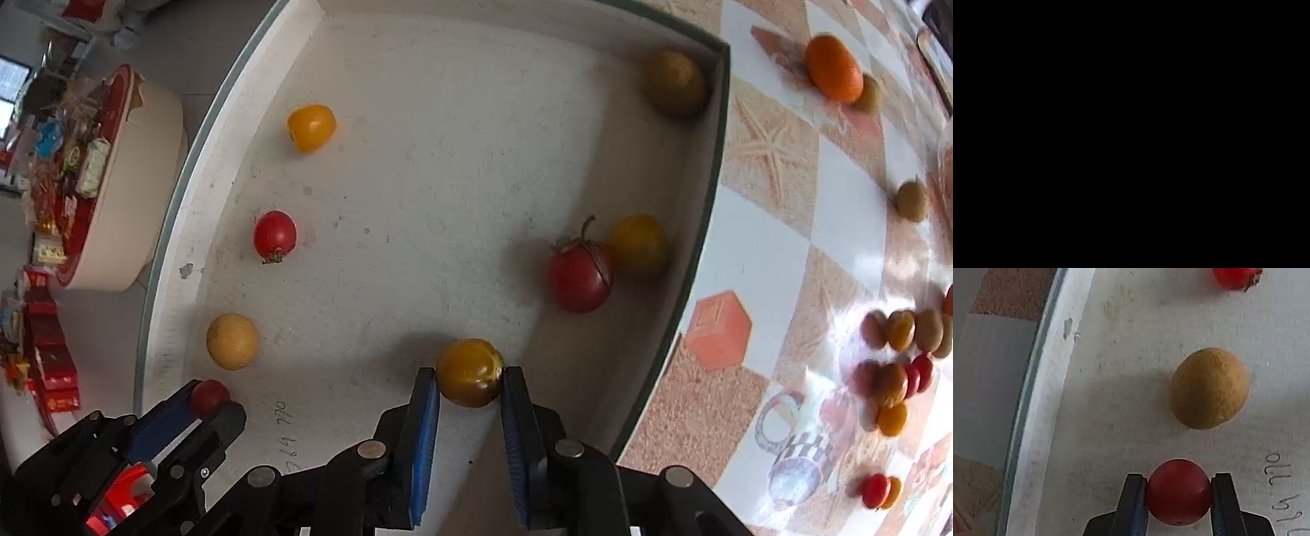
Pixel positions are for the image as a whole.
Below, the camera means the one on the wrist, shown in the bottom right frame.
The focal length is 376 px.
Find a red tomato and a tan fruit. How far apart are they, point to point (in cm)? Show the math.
Red tomato: pixel (1179, 492), depth ≈ 10.7 cm
Tan fruit: pixel (1209, 388), depth ≈ 11.5 cm
Difference in the image plane ≈ 3.2 cm
Depth difference = 11.5 − 10.7 = 0.8 cm
Distance = √(difference in the image plane² + depth difference²) = √(3.2² + 0.8²) = 3.3 cm
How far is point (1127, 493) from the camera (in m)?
0.105
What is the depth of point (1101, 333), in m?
0.144
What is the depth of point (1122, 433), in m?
0.136
